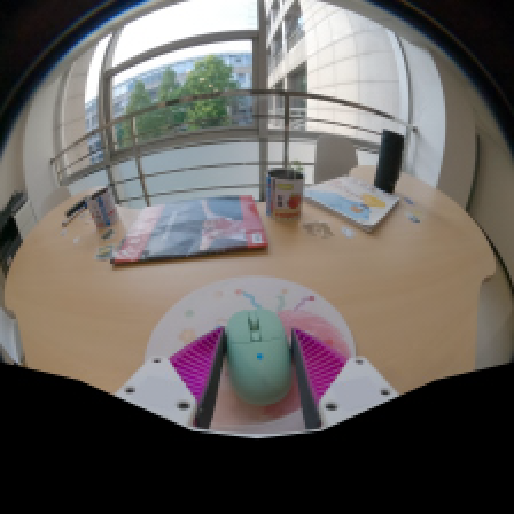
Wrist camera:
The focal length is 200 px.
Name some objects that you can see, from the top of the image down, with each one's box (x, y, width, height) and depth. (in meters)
black cylindrical speaker: [374, 131, 30, 62]; 0.485 m
gray chair: [314, 135, 44, 49]; 1.151 m
tin can: [266, 168, 39, 52]; 0.333 m
white book: [305, 177, 94, 55]; 0.424 m
tin can: [87, 188, 32, 41]; 0.354 m
red and gray magazine: [110, 195, 158, 69]; 0.359 m
round mouse pad: [145, 275, 211, 159]; 0.230 m

